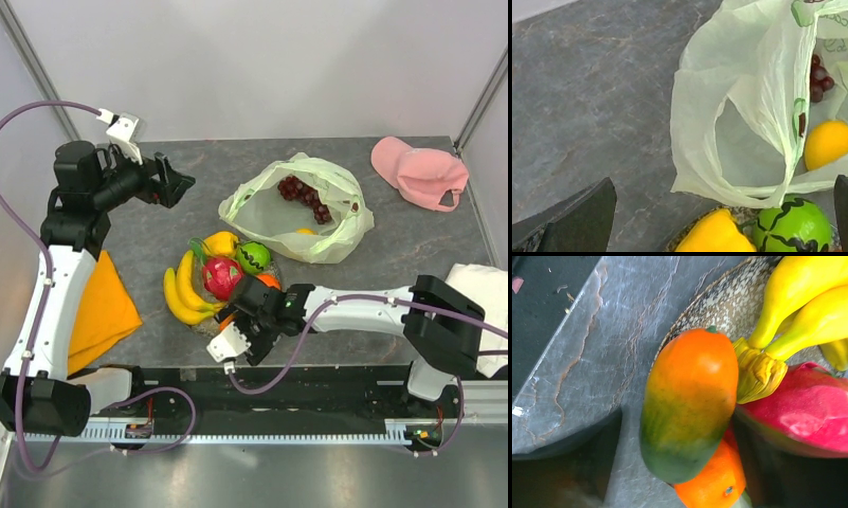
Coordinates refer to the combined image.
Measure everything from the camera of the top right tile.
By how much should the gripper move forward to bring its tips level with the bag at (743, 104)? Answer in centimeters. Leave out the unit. 16.6
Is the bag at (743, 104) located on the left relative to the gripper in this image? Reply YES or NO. NO
